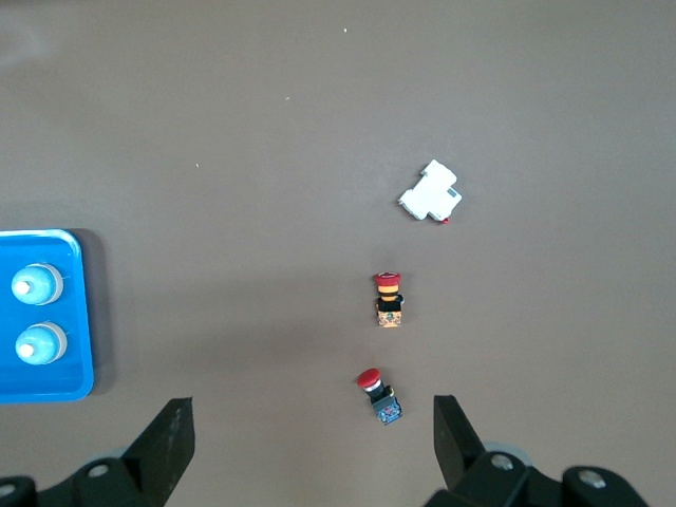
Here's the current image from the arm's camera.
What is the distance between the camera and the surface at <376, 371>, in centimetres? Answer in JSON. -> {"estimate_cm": 62.2}
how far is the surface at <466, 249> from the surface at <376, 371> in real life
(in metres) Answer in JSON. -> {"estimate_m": 0.228}
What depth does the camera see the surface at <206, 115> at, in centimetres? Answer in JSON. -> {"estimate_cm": 60.5}
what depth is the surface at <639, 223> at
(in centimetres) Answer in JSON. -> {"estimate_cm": 60.2}
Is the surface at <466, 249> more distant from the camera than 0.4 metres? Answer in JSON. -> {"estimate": true}
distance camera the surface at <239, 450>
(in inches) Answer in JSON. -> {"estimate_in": 25.6}
